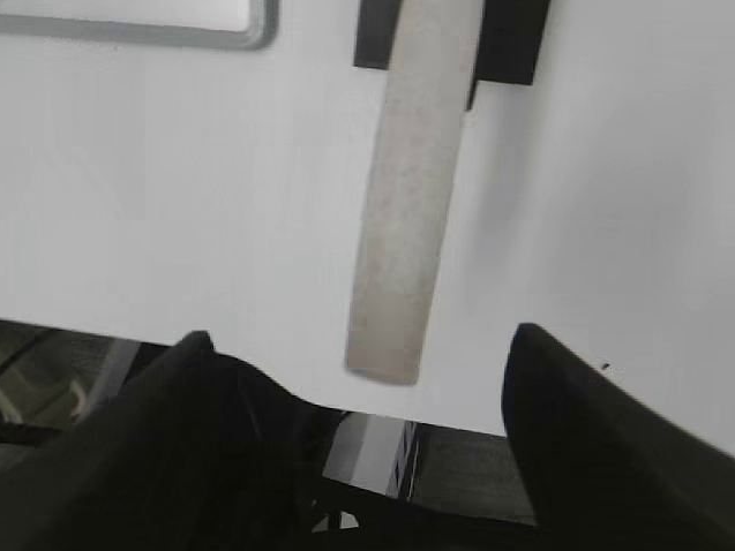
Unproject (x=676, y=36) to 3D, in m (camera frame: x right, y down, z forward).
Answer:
(0.125, -0.097, 0.227)

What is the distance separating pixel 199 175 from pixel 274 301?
0.247 feet

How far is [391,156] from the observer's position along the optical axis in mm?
113

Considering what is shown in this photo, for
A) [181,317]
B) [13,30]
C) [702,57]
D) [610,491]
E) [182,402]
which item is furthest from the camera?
[181,317]

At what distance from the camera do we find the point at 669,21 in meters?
0.225

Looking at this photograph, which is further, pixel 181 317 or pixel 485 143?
pixel 181 317

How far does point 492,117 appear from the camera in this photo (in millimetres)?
249

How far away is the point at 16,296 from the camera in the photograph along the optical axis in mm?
321

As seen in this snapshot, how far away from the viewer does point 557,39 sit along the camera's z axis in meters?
0.233

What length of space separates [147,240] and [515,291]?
19.1 cm

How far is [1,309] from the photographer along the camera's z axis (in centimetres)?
32.6

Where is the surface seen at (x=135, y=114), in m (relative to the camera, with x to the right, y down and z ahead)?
(-0.110, -0.077, 0.269)

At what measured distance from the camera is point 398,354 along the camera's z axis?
0.424 feet

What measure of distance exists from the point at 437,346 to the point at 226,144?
0.148 m

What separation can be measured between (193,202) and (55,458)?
22.2 cm

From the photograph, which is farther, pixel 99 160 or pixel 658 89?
pixel 99 160

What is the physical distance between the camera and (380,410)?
323mm

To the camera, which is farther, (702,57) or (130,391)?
(702,57)

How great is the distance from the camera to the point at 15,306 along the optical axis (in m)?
0.324

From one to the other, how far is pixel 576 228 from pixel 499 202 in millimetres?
38

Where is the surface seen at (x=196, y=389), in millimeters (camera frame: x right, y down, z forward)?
(-31, 21, 105)

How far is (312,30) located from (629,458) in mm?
222

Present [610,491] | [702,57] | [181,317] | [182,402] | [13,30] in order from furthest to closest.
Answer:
[181,317], [13,30], [702,57], [182,402], [610,491]
